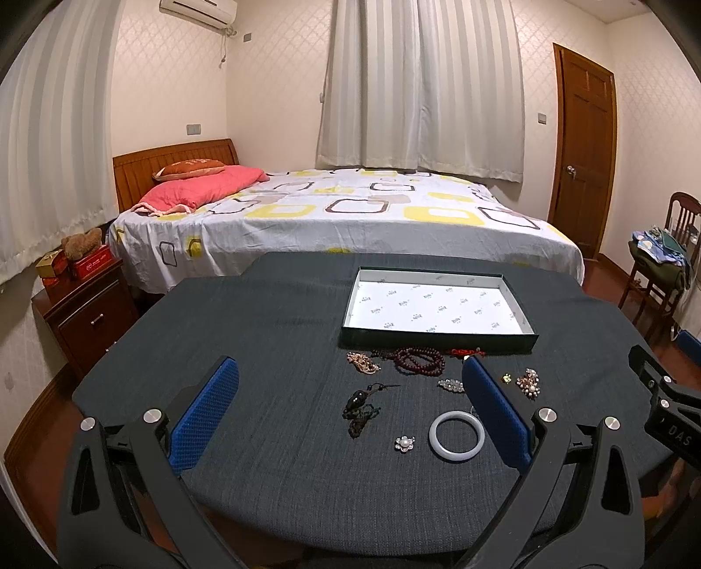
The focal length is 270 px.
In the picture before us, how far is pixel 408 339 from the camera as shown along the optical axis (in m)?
0.39

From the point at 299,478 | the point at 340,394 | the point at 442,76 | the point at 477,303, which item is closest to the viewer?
the point at 299,478

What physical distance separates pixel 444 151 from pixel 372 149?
55.3cm

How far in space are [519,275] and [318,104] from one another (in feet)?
6.56

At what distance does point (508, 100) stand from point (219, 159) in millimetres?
2409

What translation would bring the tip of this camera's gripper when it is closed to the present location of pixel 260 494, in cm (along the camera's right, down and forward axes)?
(-9.3, 18.6, 7.5)

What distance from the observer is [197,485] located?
0.654ft

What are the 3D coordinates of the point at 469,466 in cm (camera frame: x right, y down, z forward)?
(13.2, 20.4, 22.8)

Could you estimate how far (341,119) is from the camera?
1.81 m

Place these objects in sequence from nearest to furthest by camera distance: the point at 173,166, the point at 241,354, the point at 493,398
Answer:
the point at 493,398 < the point at 241,354 < the point at 173,166

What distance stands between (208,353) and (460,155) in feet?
6.73

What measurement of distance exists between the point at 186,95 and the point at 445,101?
195.9 cm

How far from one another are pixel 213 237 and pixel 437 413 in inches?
35.01

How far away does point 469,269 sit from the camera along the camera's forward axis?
670 millimetres

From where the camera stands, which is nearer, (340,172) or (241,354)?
(241,354)

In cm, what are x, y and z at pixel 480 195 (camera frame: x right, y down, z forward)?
(70.8, -47.4, 129.8)

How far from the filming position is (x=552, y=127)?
152.4 centimetres

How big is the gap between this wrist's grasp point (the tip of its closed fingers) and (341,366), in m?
0.26

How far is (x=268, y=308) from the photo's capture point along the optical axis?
503 millimetres

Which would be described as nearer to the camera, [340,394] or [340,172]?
[340,394]

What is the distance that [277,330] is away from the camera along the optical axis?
0.45 meters

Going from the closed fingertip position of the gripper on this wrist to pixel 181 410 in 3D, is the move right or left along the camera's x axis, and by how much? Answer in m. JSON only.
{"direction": "left", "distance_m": 0.055}

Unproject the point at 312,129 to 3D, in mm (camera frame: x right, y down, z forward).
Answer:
(-317, -1255, 1948)

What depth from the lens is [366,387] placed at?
1.129ft

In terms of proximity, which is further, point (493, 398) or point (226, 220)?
point (226, 220)

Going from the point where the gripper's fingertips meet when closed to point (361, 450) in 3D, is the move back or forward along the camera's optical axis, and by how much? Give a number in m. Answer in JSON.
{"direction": "forward", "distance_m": 0.130}

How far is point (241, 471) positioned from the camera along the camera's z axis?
0.745ft
